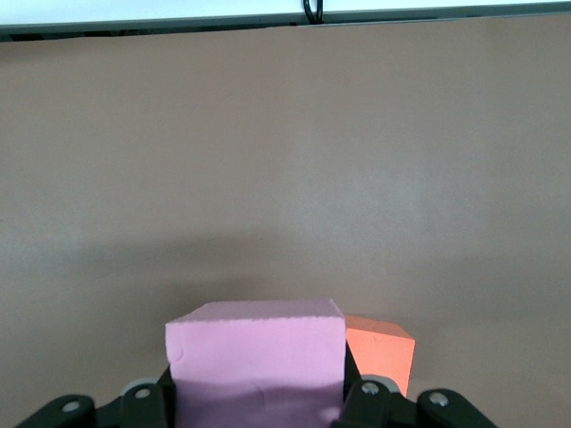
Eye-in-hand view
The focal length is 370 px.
> Where along the depth axis is the point at x=33, y=10, counting from the camera? Measure in centimeters. Number only.
39.5
> How far is the pink block seen at x=255, y=360 away from the point at x=218, y=60? Measure in centimeters. Number only.
34.6
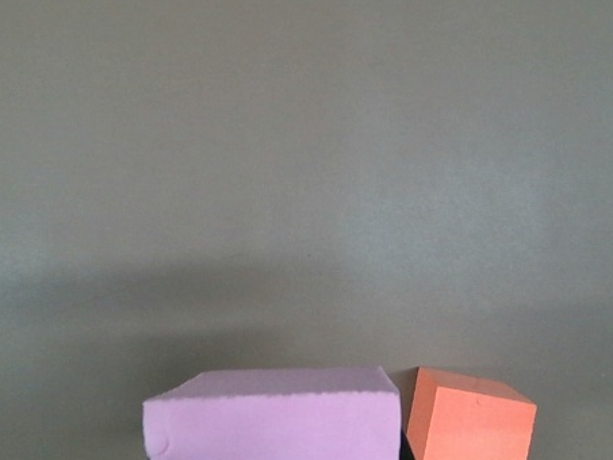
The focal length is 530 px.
> Where along the depth axis is the pink block seen at x=271, y=445, counting from the camera? Measure in centimeters. Number only.
12.1
> How far is the point at x=566, y=367 away from the pink block seen at x=271, y=445? Measure in centimeters. Number only.
31.4
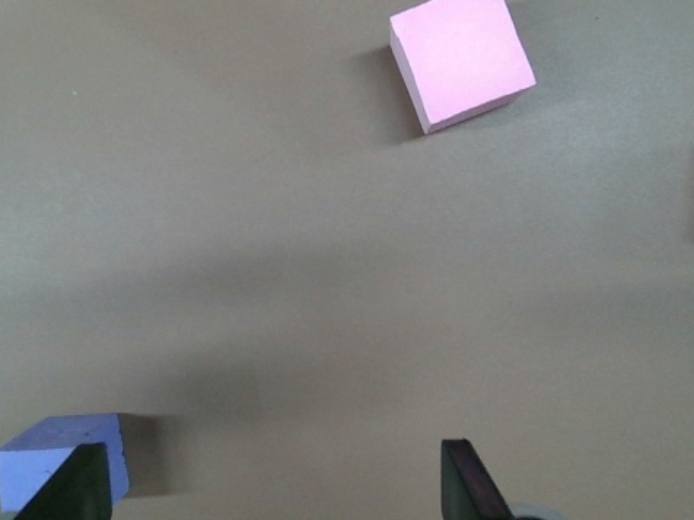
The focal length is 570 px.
> Where along the depth axis is the pink block seen at x=462, y=48, counting from the camera? Measure in centimeters. Number only.
30.2
> How far is the pink block seen at x=462, y=48 away from the point at x=244, y=172? Measure in centimeters. Number only.
16.2
